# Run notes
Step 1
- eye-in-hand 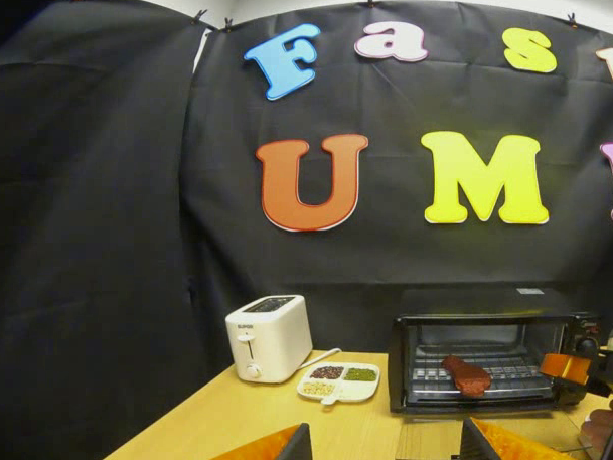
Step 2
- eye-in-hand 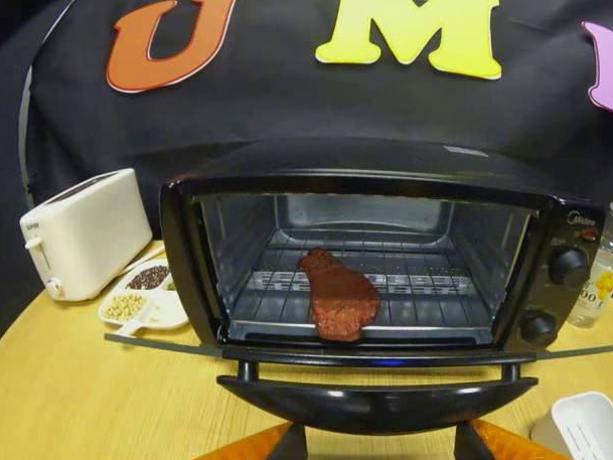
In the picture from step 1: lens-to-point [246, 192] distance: 35 inches
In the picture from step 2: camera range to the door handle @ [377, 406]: 4 inches
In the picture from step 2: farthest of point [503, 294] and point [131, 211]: point [131, 211]
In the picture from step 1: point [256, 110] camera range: 36 inches
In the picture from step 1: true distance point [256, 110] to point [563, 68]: 39 inches
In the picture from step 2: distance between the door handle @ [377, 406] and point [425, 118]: 21 inches
